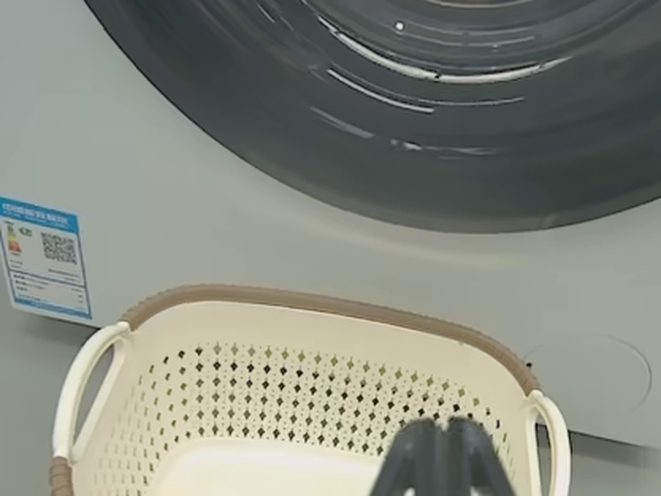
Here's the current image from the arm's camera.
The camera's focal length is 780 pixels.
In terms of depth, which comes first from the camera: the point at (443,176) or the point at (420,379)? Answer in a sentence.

Comparing the point at (443,176) with the point at (420,379), the nearer to the camera is the point at (443,176).

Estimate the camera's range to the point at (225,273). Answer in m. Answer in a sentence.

From the viewpoint of this photo, the point at (225,273) is 0.592 m away.

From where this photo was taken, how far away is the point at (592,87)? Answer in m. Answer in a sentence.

The distance from the camera to the point at (592,87) is 0.431 m.

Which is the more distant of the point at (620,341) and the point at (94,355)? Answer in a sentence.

Of the pair the point at (620,341) and the point at (94,355), the one farther out is the point at (620,341).

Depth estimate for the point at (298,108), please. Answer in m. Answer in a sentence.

Looking through the camera, the point at (298,108) is about 0.468 m away.

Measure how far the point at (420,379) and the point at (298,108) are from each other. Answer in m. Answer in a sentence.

The 3D distance between the point at (420,379) and the point at (298,108) comes to 0.218 m.

